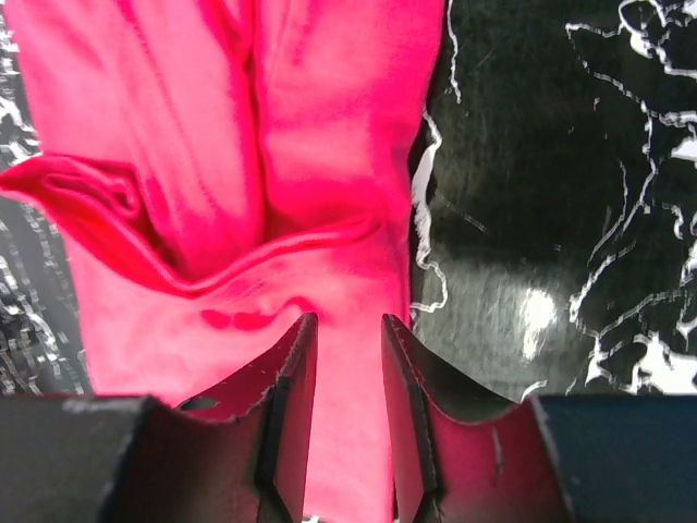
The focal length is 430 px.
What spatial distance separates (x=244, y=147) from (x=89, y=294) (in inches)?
6.52

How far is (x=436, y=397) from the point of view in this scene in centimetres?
7.6

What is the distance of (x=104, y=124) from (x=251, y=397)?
179 mm

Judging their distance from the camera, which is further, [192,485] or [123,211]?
[123,211]

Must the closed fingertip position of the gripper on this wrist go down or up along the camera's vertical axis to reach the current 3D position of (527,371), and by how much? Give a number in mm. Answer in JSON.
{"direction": "down", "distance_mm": 23}

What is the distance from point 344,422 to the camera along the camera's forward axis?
0.213 meters

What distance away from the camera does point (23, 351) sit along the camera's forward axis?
0.375m

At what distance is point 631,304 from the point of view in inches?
5.68

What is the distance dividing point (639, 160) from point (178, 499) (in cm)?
14.5

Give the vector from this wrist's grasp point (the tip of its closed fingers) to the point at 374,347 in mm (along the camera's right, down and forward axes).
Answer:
(11, 16, 40)

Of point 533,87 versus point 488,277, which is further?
point 488,277

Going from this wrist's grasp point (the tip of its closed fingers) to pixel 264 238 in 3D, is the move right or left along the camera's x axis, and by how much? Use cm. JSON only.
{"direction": "left", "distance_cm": 3.7}

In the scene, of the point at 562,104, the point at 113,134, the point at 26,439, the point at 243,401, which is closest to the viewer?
the point at 26,439

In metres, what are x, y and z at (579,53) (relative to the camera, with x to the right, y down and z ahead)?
(0.066, -0.062, 0.123)

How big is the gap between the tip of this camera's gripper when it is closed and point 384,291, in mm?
29

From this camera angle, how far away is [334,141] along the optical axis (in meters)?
0.152

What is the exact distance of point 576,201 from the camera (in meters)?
0.139

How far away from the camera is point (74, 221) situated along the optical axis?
0.646ft

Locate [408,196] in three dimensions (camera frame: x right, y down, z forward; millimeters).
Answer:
(20, -25, 154)

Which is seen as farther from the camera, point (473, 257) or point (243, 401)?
point (473, 257)

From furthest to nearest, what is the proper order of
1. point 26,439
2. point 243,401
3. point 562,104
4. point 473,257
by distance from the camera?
point 473,257 > point 562,104 > point 243,401 > point 26,439

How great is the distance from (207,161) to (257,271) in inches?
1.92

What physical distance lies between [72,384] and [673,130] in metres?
0.431

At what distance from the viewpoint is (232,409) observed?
0.228 feet

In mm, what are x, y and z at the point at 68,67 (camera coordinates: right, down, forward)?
(-132, -92, 195)

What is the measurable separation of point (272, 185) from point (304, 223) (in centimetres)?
2.0

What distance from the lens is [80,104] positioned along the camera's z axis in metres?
0.201
